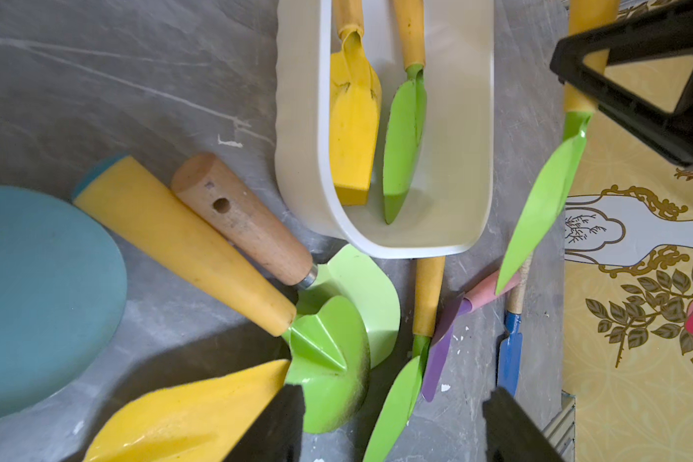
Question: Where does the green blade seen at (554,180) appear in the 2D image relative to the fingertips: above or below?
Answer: Above.

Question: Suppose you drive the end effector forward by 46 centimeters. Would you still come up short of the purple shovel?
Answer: No.

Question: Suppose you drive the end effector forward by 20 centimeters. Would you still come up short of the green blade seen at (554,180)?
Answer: No.

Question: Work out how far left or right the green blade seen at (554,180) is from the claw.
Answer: Right: 9.6 centimeters.

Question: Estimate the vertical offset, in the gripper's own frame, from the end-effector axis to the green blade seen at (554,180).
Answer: Up: 2.1 centimeters.

